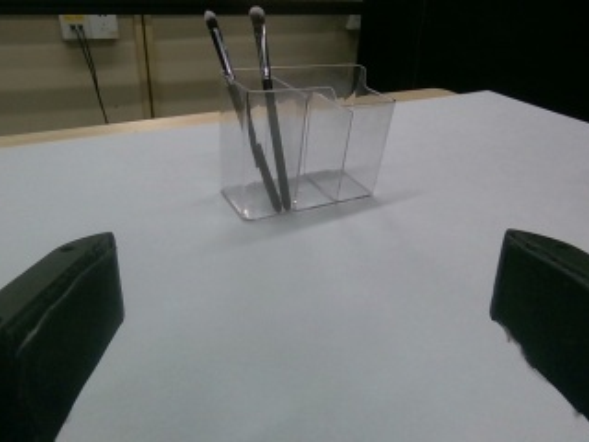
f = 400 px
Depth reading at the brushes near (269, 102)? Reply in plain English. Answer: Along the camera's viewing axis, the brushes near (269, 102) is 25.9 centimeters out.
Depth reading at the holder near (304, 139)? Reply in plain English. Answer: Along the camera's viewing axis, the holder near (304, 139) is 28.8 centimeters out.
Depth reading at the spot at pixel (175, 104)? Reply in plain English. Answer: Along the camera's viewing axis, the spot at pixel (175, 104) is 154.5 centimeters out.
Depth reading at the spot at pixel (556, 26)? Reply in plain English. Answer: Along the camera's viewing axis, the spot at pixel (556, 26) is 109.1 centimeters out.
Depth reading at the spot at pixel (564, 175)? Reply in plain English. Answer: Along the camera's viewing axis, the spot at pixel (564, 175) is 43.7 centimeters out.
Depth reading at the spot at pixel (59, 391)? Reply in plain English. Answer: Along the camera's viewing axis, the spot at pixel (59, 391) is 6.4 centimeters out.
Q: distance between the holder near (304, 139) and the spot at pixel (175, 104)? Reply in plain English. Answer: As the crow flies, the holder near (304, 139) to the spot at pixel (175, 104) is 140.4 centimeters.
